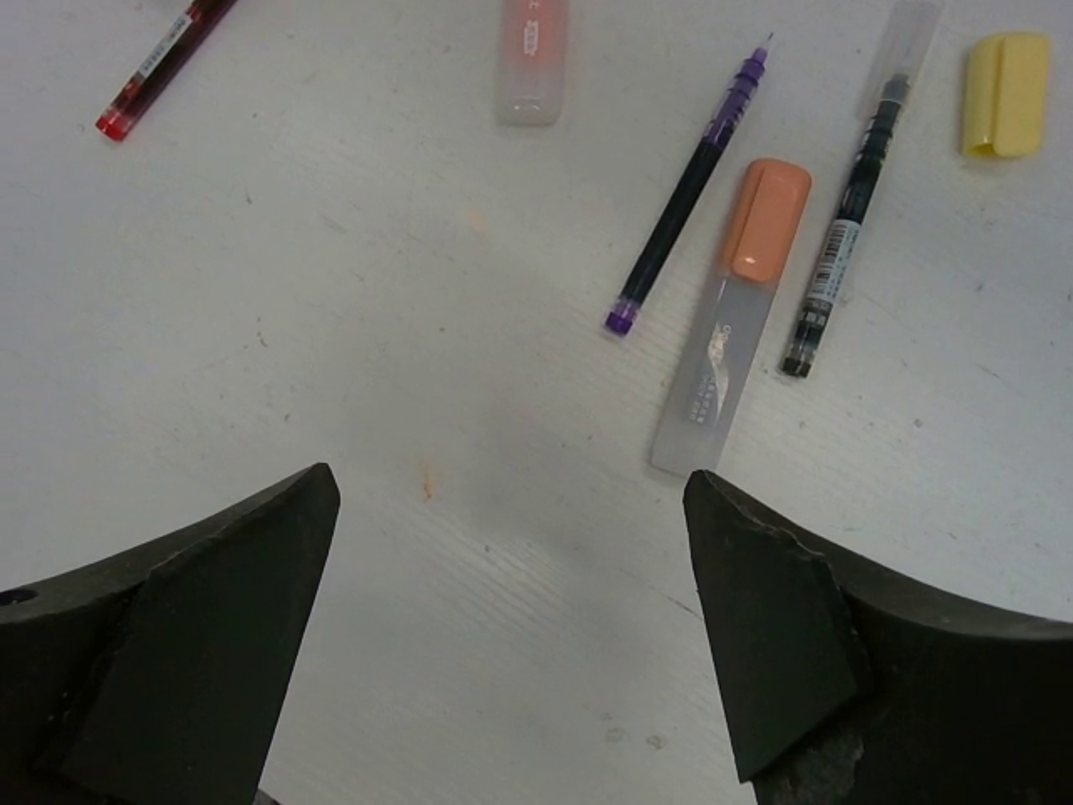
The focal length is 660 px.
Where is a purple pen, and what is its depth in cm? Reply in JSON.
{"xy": [713, 143], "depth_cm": 23.8}
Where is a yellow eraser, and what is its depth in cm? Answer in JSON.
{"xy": [1008, 62], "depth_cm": 22.1}
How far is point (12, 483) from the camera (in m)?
0.28
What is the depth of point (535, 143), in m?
0.25
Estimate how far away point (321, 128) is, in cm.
26.1
